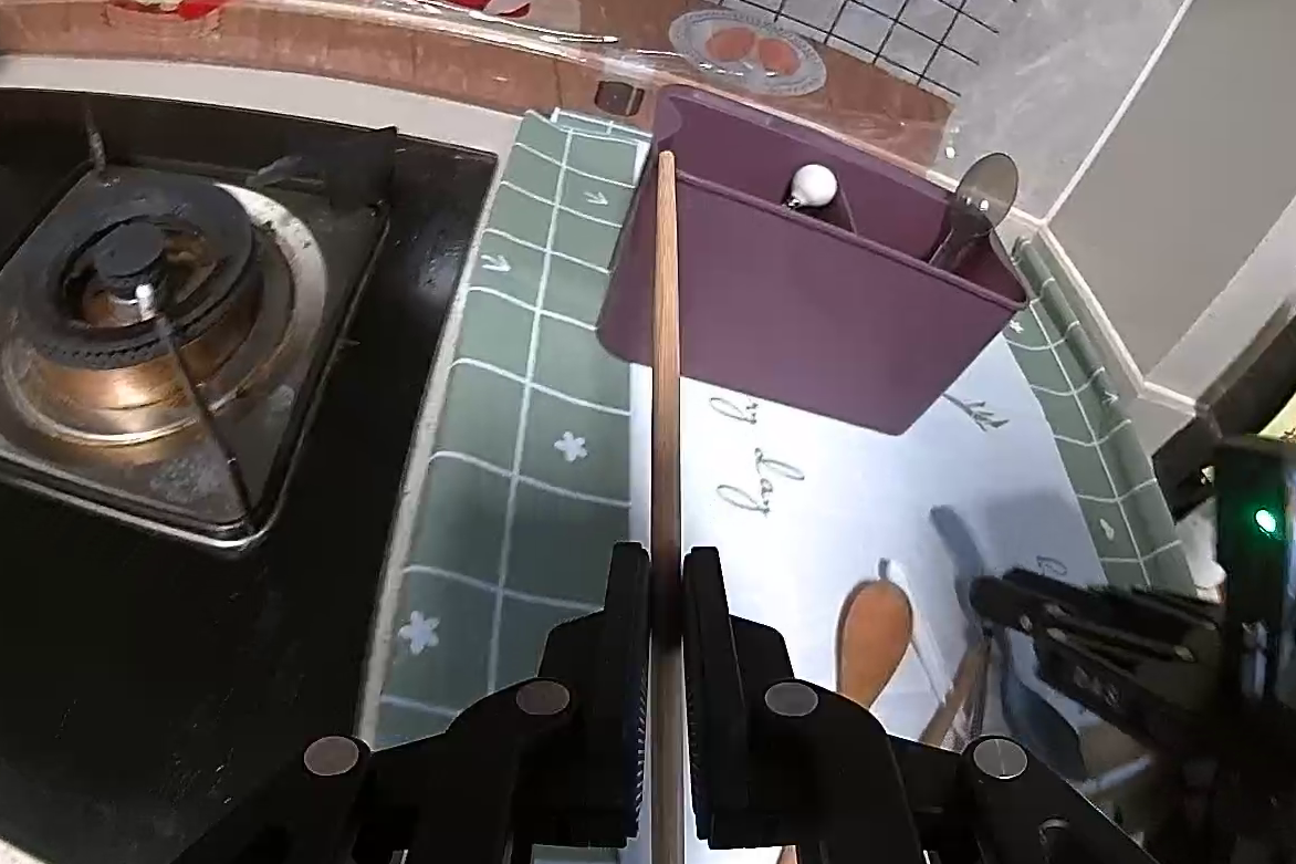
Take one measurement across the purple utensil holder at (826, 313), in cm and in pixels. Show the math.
Physical size ≈ 13.4 cm
Opposite edges: (784, 403), (857, 151)
Apparent size = √((857 − 784)² + (403 − 151)²) = 262 px
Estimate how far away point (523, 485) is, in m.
0.260
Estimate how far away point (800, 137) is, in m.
0.316
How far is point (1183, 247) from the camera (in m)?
0.388
